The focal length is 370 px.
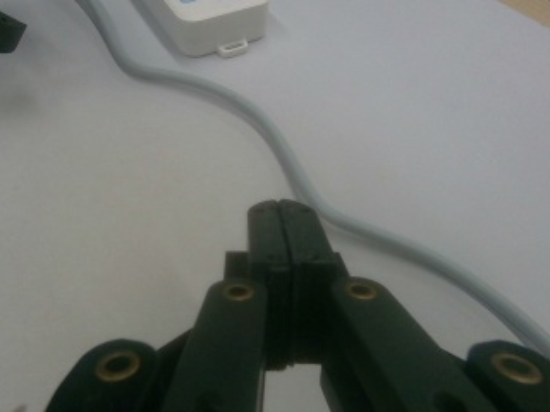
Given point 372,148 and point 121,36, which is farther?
point 121,36

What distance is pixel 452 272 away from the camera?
19.2 cm

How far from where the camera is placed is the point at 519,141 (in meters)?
0.254

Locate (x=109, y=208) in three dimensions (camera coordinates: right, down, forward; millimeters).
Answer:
(-87, 1, 190)

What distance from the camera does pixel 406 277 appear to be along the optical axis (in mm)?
191

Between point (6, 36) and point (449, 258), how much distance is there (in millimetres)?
269

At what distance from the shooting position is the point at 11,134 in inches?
8.19

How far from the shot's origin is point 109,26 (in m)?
0.271

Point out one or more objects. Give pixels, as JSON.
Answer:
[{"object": "cable", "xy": [294, 172]}]

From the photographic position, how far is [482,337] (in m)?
0.180

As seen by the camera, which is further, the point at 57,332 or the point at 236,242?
the point at 236,242

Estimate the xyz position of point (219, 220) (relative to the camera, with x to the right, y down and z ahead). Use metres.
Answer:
(-0.030, 0.008, 0.195)

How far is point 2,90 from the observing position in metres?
0.227

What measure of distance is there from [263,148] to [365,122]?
2.82 inches

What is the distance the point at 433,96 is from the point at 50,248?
25.9cm

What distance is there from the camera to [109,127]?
0.721 feet

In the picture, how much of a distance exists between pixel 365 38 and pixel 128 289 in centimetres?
25.7
